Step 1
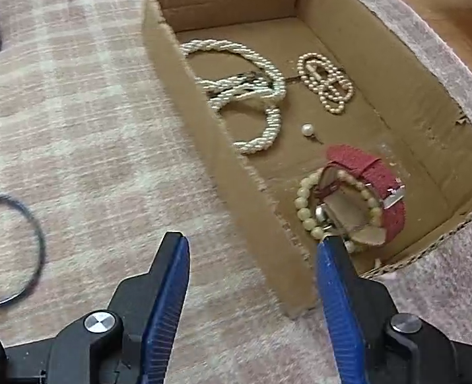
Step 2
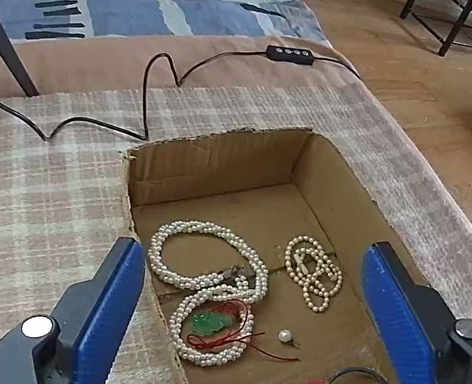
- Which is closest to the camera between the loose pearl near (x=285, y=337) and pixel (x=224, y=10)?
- The loose pearl near (x=285, y=337).
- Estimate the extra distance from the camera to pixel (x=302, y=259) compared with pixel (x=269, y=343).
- 1.8 inches.
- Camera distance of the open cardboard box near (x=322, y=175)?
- 13.4 inches.
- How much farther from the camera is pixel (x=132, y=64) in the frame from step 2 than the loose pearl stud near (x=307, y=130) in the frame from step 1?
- 5.5 inches.
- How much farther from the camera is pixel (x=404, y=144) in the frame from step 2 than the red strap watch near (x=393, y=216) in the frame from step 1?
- 9.5 inches.
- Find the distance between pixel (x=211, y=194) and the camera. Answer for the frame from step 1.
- 10.1 inches.
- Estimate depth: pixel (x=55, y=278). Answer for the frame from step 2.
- 10.4 inches.
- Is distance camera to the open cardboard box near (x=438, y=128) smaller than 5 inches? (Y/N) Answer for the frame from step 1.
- N.
